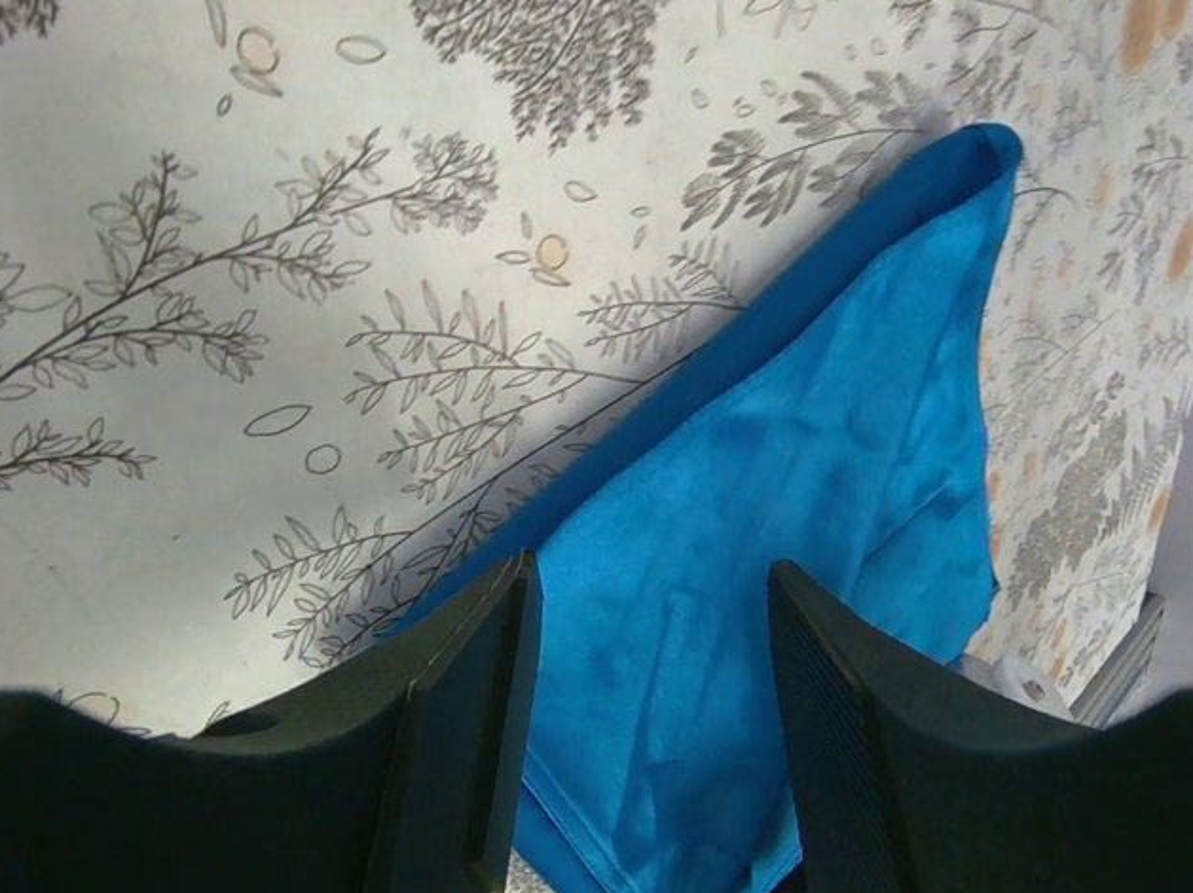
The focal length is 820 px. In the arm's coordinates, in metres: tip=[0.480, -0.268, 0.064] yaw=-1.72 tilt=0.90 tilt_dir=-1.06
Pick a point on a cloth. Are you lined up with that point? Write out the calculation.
Cloth: pixel (799, 454)
Going straight down, the gripper lands at: (501, 494)
Error right in the image ≈ 0.095 m
Error up in the image ≈ -0.013 m (as if seen from straight overhead; perspective puts the point's pixel above the landing spot)
Image right, in the arm's axes = (cos(yaw), sin(yaw)) = (cos(-1.72), sin(-1.72)) = (-0.149, -0.989)
Image up, in the arm's axes = (-sin(yaw), cos(yaw)) = (0.989, -0.149)
Move = error right * image right + error up * image up = 0.095 * (-0.149, -0.989) + (-0.013) * (0.989, -0.149) = (-0.027, -0.092) m
Goal = tip + move = (0.480, -0.268) + (-0.027, -0.092) = (0.453, -0.360) m
Length of the move = sqrt((-0.027)^2 + (-0.092)^2) = 0.096 m
Lined up (within 0.02 m)? 0.096 >= 0.02, so no
